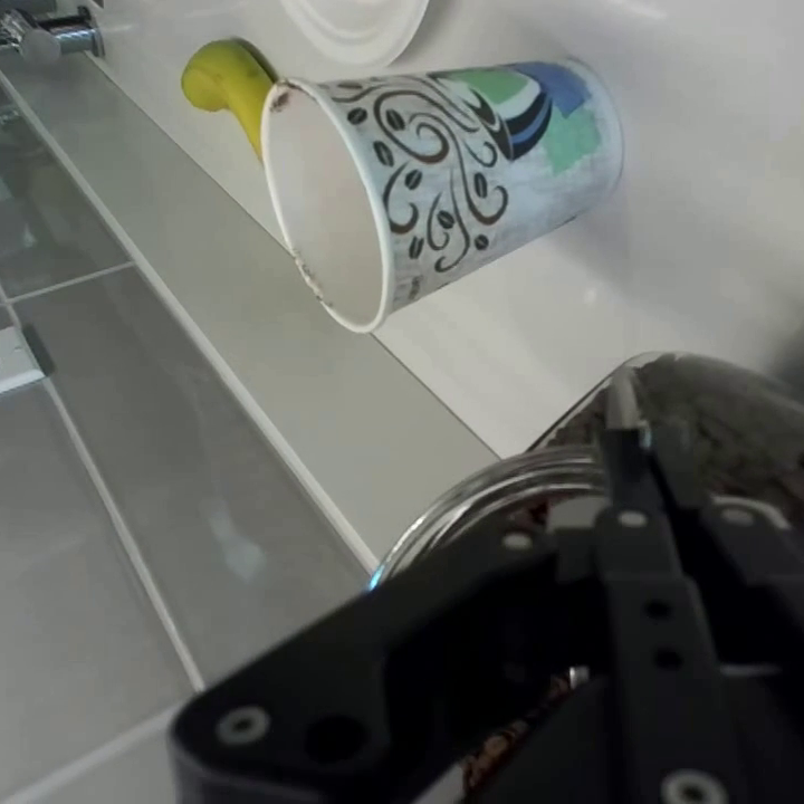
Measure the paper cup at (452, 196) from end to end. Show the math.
Actual size ≈ 13.0 cm
Edges: (276, 209), (614, 185)
Size in pixels = √((614 - 276)² + (209 - 185)²) = 339 px
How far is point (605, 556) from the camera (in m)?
0.118
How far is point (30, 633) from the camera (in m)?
0.420
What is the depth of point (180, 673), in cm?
40.4
